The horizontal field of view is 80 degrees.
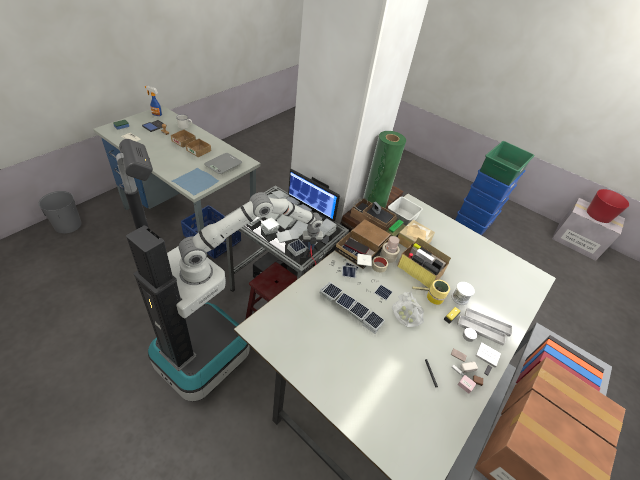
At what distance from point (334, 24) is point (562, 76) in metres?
2.576

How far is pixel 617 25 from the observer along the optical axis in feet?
9.725

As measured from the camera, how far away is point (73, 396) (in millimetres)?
2258

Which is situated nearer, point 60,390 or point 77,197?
point 60,390

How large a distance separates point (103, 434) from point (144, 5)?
119.72 inches

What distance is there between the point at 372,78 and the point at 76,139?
8.320 feet

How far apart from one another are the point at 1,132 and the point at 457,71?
392.1 centimetres

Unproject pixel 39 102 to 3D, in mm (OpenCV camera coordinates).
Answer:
(-2018, -989, 2747)

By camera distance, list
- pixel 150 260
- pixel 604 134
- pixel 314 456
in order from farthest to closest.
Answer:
pixel 604 134 > pixel 314 456 > pixel 150 260

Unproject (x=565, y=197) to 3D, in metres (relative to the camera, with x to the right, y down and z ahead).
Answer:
(2.464, -0.426, 3.832)

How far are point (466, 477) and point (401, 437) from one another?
798 mm

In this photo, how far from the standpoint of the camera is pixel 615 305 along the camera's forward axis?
10.745 feet

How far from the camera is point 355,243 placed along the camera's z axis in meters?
2.276

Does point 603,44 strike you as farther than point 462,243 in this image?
Yes

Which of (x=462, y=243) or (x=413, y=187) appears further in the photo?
(x=413, y=187)

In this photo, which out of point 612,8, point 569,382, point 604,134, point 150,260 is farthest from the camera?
point 604,134

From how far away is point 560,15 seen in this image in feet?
10.315

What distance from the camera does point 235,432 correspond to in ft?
7.290

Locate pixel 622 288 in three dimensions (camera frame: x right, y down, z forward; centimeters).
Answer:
(271.8, 43.6, 343.1)

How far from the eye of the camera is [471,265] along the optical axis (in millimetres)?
2308

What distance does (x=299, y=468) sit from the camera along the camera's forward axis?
2.130 meters

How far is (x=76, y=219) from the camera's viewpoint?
3.125 metres

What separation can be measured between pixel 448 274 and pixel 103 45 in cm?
299.2
